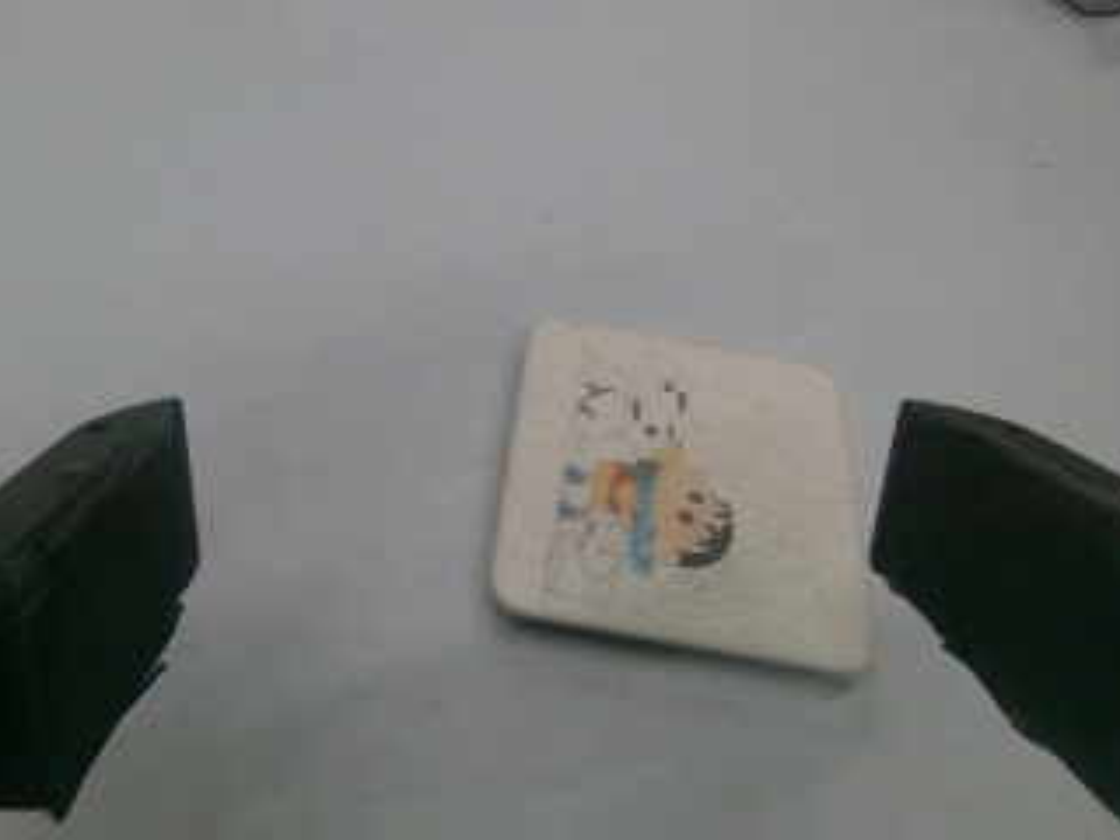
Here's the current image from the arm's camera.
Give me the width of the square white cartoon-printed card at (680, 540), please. 58 millimetres
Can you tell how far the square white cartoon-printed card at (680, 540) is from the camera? 121 millimetres
